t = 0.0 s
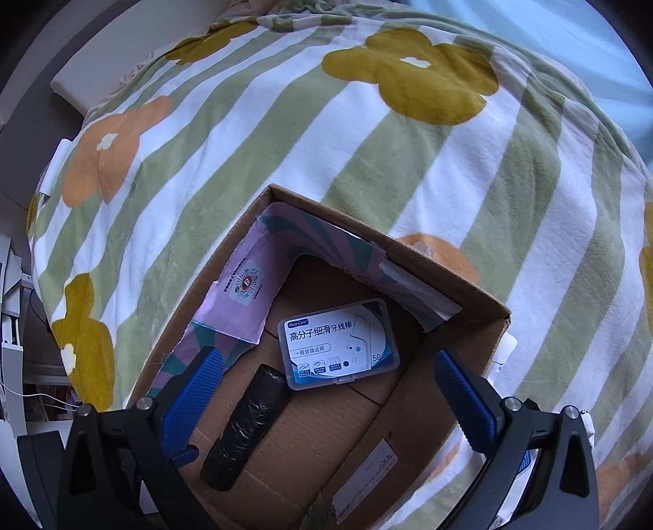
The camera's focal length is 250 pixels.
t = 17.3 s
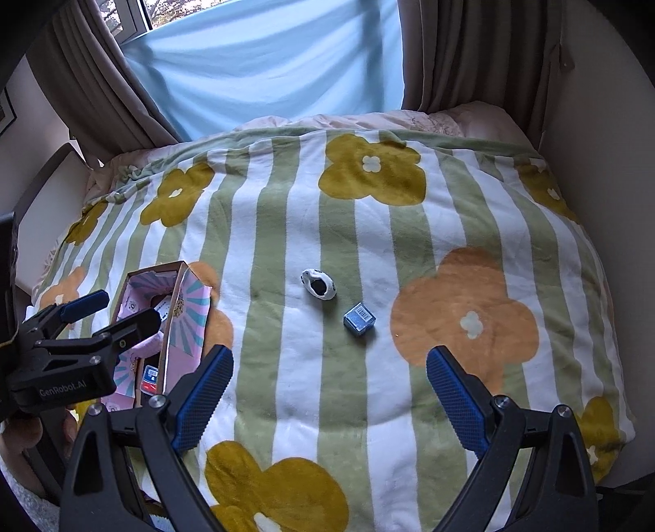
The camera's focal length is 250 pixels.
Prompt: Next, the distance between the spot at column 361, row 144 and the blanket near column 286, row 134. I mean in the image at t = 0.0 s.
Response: The spot at column 361, row 144 and the blanket near column 286, row 134 are 79 millimeters apart.

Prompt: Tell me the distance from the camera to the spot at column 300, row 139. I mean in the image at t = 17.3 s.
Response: The scene depth at the spot at column 300, row 139 is 547 millimeters.

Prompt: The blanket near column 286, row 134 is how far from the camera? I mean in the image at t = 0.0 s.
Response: The estimated depth of the blanket near column 286, row 134 from the camera is 224 millimeters.

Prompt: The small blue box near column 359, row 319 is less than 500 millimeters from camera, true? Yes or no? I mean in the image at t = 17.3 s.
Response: yes

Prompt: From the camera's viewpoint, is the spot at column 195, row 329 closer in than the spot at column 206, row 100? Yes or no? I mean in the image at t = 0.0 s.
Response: yes

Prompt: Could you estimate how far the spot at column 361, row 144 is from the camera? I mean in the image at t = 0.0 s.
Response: The range from the camera to the spot at column 361, row 144 is 207 millimeters.

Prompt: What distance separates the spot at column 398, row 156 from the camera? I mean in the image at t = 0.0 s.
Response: The spot at column 398, row 156 lies at roughly 201 millimeters from the camera.

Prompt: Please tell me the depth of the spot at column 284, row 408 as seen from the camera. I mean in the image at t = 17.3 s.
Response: The spot at column 284, row 408 sits 314 millimeters from the camera.

